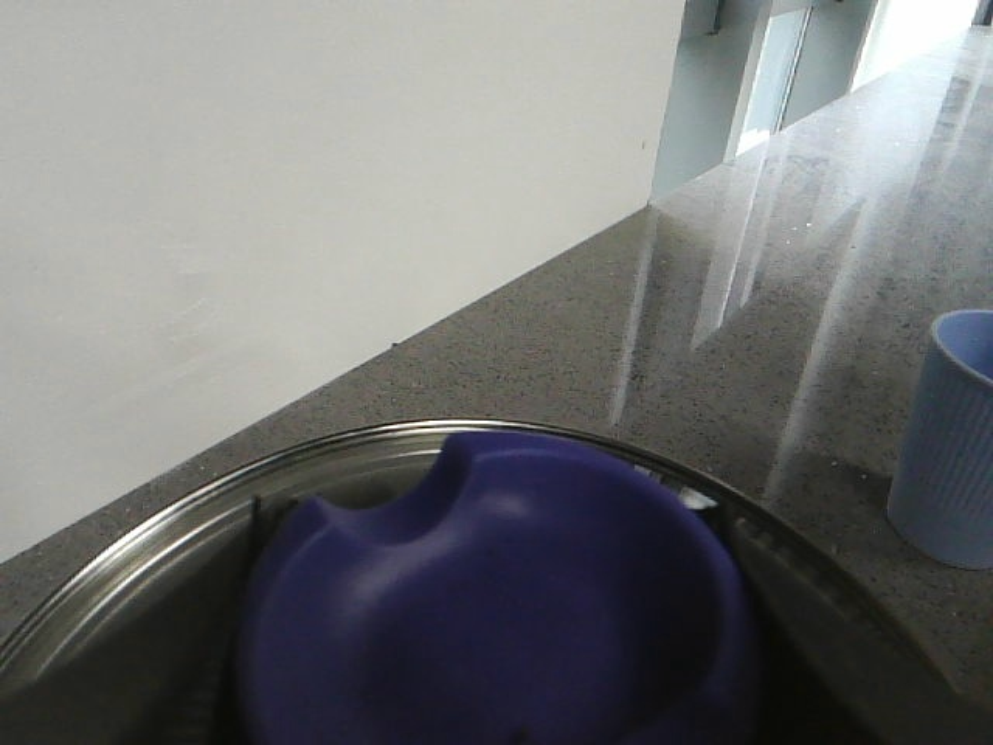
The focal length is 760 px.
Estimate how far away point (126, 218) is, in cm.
32.0
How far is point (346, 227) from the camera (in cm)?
42.8
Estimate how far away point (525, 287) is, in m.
0.588
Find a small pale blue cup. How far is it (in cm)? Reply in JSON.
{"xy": [939, 508], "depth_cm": 36.3}
